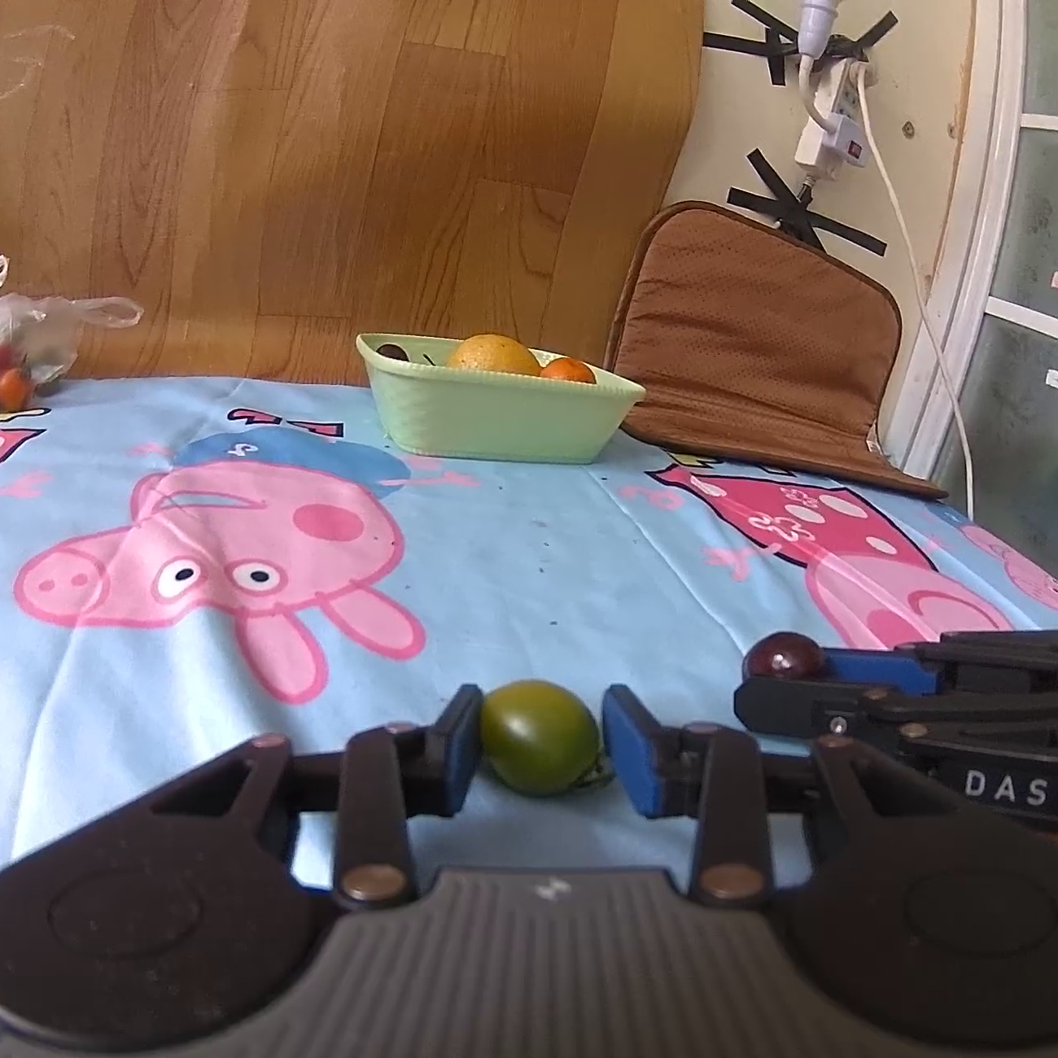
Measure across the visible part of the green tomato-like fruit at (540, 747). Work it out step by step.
Physical span ≈ 2.8 cm
Edge pixels: (540, 680), (540, 795)
Span in pixels = 795 − 680 = 115 px
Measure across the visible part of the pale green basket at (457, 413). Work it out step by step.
Physical span ≈ 15.6 cm
Edge pixels: (372, 391), (627, 413)
Span in pixels = √((627 − 372)² + (413 − 391)²) = 256 px
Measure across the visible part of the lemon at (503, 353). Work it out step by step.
Physical span ≈ 5.3 cm
Edge pixels: (456, 348), (535, 357)
Span in pixels = √((535 − 456)² + (357 − 348)²) = 80 px
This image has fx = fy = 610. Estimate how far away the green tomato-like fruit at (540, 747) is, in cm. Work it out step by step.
Distance from the camera = focal length × physical span / span in pixels = 610 × 2.8 / 115 = 14.9 cm
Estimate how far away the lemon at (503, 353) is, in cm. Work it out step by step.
Distance from the camera = focal length × physical span / span in pixels = 610 × 5.3 / 80 = 40.4 cm
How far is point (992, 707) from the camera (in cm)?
12.0
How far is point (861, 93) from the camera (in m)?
0.392
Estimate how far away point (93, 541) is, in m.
0.194
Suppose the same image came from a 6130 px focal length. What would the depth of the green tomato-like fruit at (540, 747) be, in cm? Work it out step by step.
Distance from the camera = focal length × physical span / span in pixels = 6130 × 2.8 / 115 = 149.3 cm
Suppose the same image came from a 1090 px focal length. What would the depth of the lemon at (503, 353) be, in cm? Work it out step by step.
Distance from the camera = focal length × physical span / span in pixels = 1090 × 5.3 / 80 = 72.2 cm
